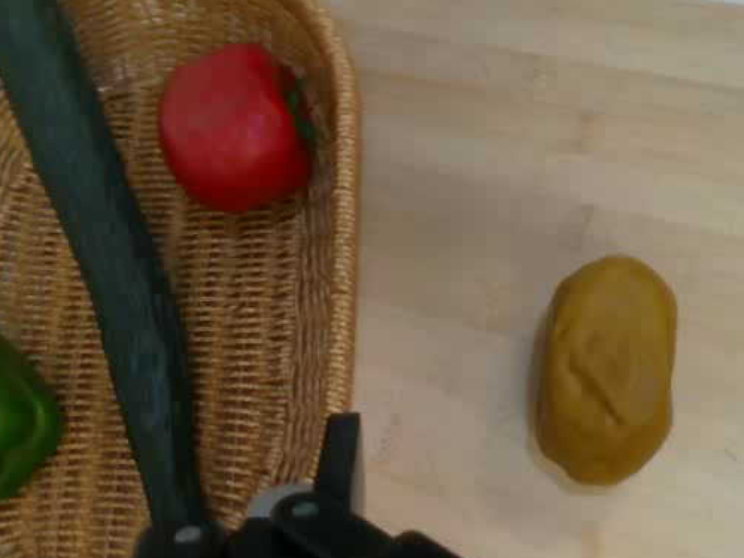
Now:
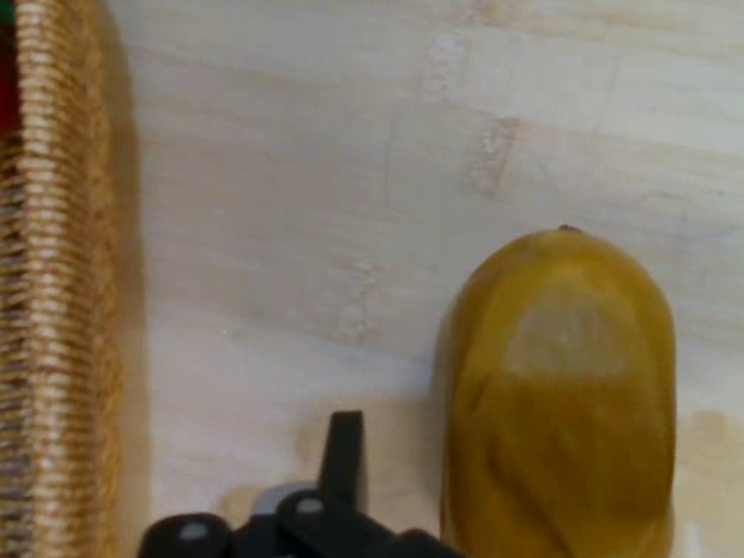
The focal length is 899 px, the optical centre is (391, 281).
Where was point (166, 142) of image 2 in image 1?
[378, 208]
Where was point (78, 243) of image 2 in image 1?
[356, 235]
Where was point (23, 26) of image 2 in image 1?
[341, 125]
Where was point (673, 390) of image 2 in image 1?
[673, 338]
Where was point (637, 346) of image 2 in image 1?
[654, 311]
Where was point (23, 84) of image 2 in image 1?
[339, 153]
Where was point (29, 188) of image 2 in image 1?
[339, 203]
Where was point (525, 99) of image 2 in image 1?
[599, 195]
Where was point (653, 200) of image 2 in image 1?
[673, 256]
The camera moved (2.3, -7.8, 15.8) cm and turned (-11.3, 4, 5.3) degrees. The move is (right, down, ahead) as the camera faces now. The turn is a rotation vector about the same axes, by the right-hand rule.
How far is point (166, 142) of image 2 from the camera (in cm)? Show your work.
In image 1: (378, 208)
Lens distortion: small
Without the rotation = (378, 208) rotated by (11.3, -4, -5.3) degrees = (298, 28)
Disparity in x = 298 - 166 = 132 px
Pixels from centre = 298 - 391 = -93 px
Depth = (focal length * move right - pixels from centre * move ahead) / disparity = (899 * 2.3 - (-93) * 15.8) / 132 = (2067.7 - (-1469.4)) / 132 = 3537.1 / 132 = 26.8 cm
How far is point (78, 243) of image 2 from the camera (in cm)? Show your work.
In image 1: (356, 235)
Lens distortion: small
Without the rotation = (356, 235) rotated by (11.3, -4, -5.3) degrees = (278, 59)
Disparity in x = 278 - 78 = 200 px
Pixels from centre = 278 - 391 = -113 px
Depth = (focal length * move right - pixels from centre * move ahead) / disparity = (899 * 2.3 - (-113) * 15.8) / 200 = (2067.7 - (-1785.4)) / 200 = 3853.1 / 200 = 19.3 cm
